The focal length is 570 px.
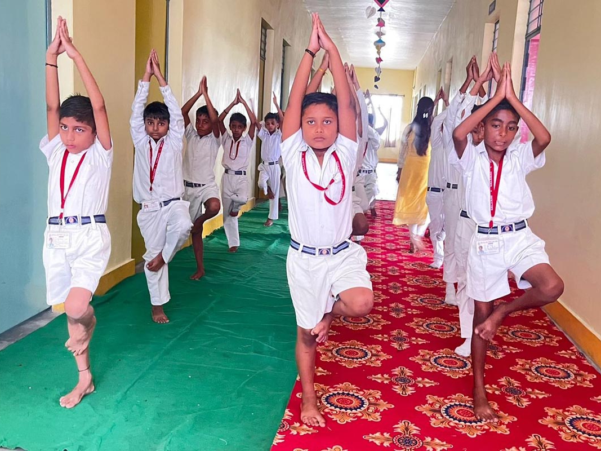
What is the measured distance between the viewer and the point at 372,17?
13441mm

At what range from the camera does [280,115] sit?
24.5 feet

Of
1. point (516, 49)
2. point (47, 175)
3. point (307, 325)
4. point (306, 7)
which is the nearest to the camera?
point (307, 325)

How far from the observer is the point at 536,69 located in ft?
19.0

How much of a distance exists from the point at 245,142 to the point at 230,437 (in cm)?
480

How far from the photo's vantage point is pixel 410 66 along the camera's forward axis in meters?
22.9

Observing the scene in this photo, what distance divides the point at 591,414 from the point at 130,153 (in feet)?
13.0

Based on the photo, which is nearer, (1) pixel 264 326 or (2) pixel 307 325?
(2) pixel 307 325

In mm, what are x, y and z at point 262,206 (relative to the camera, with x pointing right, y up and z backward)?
(-722, 367, -10822)

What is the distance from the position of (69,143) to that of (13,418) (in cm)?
130

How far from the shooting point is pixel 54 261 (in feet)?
9.17

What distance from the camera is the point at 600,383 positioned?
330cm

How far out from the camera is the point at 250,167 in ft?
32.3

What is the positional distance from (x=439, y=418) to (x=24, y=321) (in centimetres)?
278

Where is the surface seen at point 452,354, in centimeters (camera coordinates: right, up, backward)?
(97, -82, -365)

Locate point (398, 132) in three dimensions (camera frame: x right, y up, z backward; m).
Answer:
(4.35, 4.11, -25.35)

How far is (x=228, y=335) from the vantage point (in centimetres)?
384

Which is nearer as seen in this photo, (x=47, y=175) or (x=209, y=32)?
(x=47, y=175)

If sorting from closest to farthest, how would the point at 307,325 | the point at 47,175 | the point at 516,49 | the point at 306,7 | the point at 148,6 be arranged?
the point at 307,325 → the point at 47,175 → the point at 148,6 → the point at 516,49 → the point at 306,7

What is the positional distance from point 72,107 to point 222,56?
16.3 feet

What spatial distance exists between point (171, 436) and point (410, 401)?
3.98 ft

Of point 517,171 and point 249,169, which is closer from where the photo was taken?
point 517,171

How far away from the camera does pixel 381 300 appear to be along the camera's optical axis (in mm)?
4816
